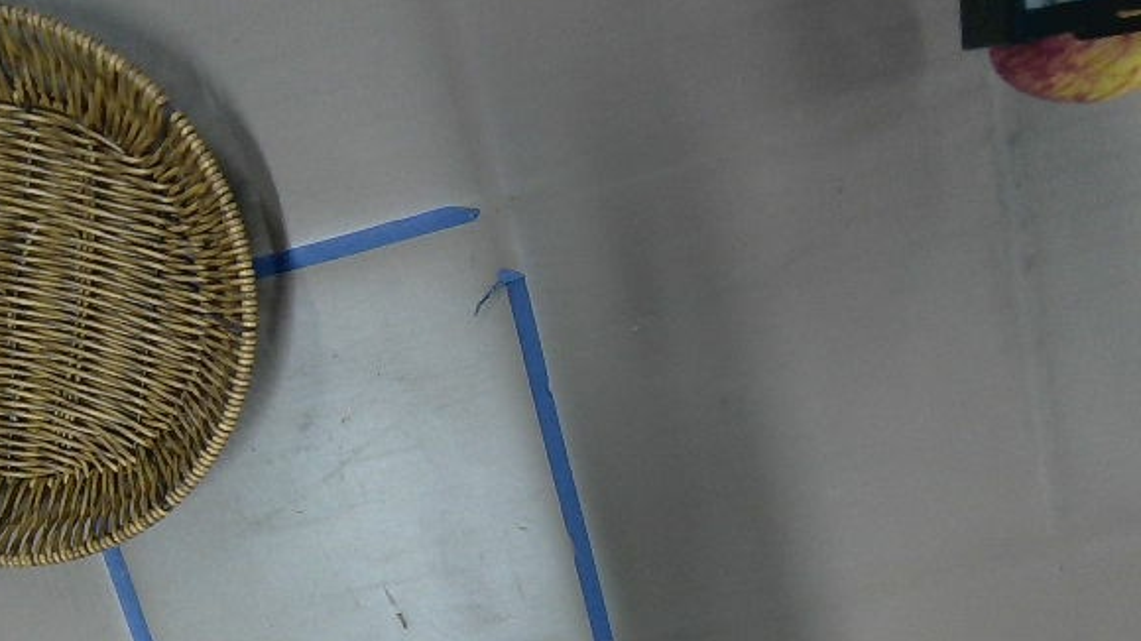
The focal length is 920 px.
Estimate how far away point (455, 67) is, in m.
0.413
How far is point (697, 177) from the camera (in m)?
0.425
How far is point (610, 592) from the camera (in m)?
0.470
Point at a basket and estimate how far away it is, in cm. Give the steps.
Location: (63, 227)
Edges: (69, 28), (69, 559)
Size in the image = 559 - 28 = 531 px
True size ≈ 23.2 cm
Distance = focal length · true size / size in the image = 920 · 23.2 / 531 = 40.2 cm
